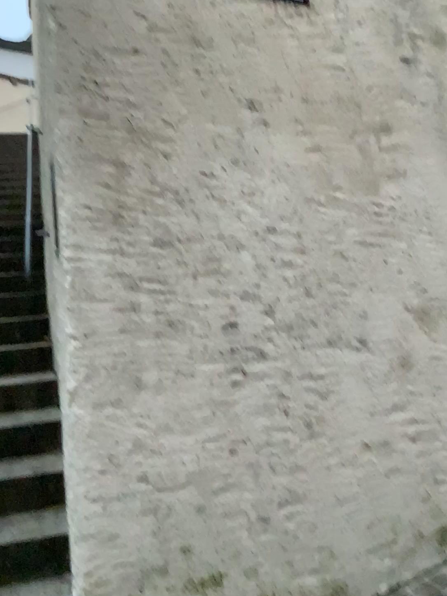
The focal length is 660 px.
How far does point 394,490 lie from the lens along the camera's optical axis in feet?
8.96

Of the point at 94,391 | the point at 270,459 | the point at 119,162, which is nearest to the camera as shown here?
the point at 94,391

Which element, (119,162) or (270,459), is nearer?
(119,162)

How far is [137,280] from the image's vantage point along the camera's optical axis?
7.50ft

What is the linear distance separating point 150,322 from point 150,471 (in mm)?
491

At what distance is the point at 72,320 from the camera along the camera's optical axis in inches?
84.6

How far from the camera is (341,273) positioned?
275cm

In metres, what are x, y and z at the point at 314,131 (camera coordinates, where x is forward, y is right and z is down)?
(2.77, 0.39, -0.71)

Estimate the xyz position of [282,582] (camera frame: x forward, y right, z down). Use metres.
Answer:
(2.41, 0.21, 1.01)

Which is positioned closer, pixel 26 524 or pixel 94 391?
pixel 94 391

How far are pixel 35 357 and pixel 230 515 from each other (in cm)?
195

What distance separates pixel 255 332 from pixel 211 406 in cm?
33

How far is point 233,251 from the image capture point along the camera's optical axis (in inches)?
98.2

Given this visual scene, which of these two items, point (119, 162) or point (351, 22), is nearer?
point (119, 162)

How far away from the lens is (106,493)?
213cm

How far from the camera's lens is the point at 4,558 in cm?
268

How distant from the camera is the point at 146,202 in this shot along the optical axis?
2340 millimetres

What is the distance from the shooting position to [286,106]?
8.90ft

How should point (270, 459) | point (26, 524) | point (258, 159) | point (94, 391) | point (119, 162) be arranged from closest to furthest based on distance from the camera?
1. point (94, 391)
2. point (119, 162)
3. point (270, 459)
4. point (258, 159)
5. point (26, 524)

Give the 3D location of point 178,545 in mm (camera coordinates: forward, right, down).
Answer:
(2231, -151, 817)

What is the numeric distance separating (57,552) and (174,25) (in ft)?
7.05

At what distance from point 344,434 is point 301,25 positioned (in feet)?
5.72

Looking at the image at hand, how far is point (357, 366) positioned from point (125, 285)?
105cm
